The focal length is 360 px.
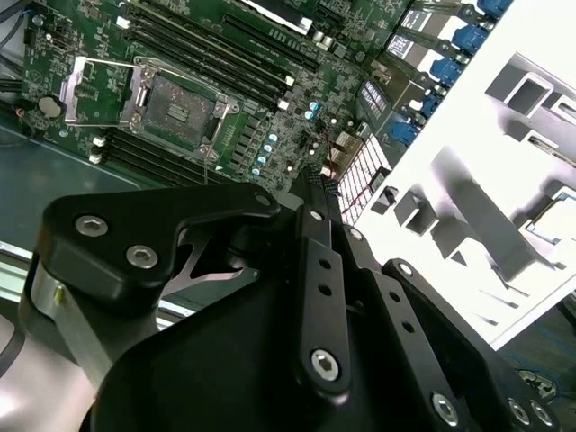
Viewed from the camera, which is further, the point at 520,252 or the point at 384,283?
the point at 520,252

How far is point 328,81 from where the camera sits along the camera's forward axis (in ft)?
1.063

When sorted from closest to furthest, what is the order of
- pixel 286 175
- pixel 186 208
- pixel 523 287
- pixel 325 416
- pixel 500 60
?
pixel 325 416 < pixel 186 208 < pixel 500 60 < pixel 523 287 < pixel 286 175

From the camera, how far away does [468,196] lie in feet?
1.248

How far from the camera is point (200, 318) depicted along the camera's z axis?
71mm

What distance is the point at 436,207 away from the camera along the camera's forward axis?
0.406m

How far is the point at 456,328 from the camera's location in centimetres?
9.5

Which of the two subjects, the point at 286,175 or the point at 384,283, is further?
the point at 286,175

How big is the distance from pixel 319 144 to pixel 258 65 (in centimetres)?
9.3

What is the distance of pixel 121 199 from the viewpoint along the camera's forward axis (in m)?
0.085

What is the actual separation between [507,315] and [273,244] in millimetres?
521

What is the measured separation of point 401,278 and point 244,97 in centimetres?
26.9

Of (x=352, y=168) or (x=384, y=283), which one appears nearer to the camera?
(x=384, y=283)

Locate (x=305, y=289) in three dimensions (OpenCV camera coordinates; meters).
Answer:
(0.004, 0.017, 0.080)

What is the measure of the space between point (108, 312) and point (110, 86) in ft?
1.063

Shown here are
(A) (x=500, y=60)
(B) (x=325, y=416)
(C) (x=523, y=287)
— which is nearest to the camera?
(B) (x=325, y=416)

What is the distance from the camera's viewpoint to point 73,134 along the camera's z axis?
0.359 metres

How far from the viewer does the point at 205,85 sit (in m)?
0.328

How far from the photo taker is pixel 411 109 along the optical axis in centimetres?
22.7

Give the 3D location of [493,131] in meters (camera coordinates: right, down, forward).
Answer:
(0.209, -0.083, 0.357)

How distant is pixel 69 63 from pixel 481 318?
0.586 meters

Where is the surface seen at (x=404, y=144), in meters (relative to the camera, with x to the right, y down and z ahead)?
(0.073, -0.043, 0.220)

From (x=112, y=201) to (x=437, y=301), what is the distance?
0.092 meters
